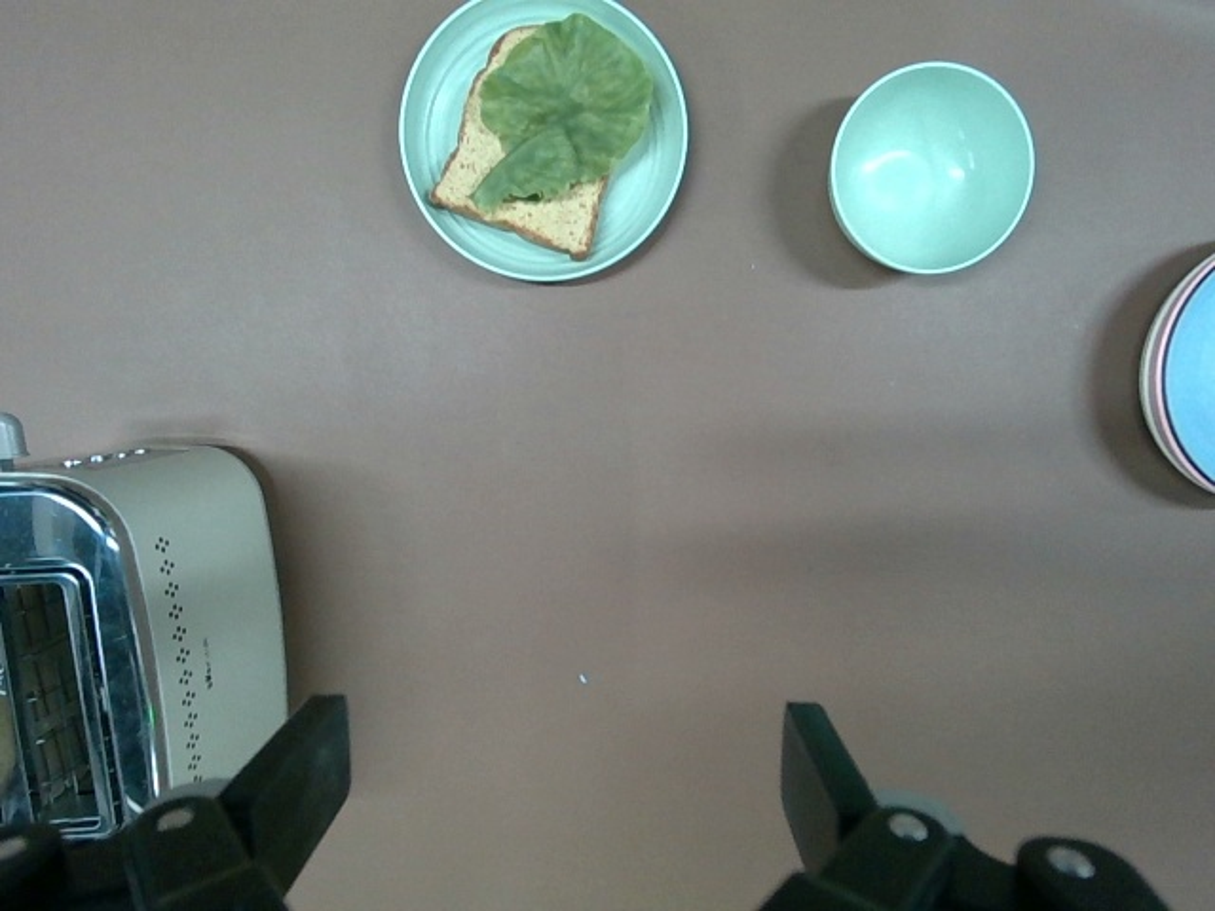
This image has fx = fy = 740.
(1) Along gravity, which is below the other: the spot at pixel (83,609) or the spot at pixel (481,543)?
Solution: the spot at pixel (481,543)
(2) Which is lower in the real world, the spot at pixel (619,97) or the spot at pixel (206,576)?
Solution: the spot at pixel (619,97)
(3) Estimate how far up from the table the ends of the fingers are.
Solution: roughly 39.6 cm
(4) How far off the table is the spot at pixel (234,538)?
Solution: roughly 6.6 cm
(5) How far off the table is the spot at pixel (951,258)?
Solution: roughly 3.8 cm
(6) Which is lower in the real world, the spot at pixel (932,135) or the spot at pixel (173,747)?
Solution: the spot at pixel (932,135)
